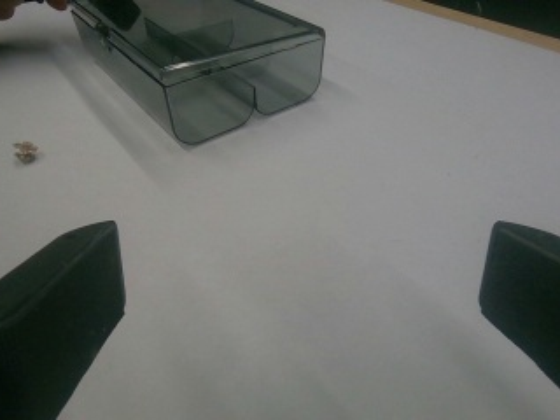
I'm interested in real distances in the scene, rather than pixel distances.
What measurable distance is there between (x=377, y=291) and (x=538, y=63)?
30.4 cm

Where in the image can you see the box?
(205, 51)

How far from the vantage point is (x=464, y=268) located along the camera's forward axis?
0.591ft

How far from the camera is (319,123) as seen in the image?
0.268 m

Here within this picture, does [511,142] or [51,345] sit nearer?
[51,345]

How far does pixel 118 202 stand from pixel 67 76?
0.604 feet

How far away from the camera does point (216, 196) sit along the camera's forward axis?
211 mm

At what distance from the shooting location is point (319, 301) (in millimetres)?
164

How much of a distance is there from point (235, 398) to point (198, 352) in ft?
0.075

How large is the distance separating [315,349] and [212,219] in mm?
85

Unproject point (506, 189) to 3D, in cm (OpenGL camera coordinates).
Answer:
(12.8, 1.1, -22.1)

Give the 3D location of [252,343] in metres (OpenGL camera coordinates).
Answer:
(-0.011, -0.053, -0.149)

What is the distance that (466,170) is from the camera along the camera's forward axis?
234 millimetres

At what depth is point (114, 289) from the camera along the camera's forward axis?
0.273 feet

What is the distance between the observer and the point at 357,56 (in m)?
0.352

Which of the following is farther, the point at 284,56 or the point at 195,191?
the point at 284,56

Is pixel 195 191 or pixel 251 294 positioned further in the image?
pixel 195 191

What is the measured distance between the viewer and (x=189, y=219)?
198 mm
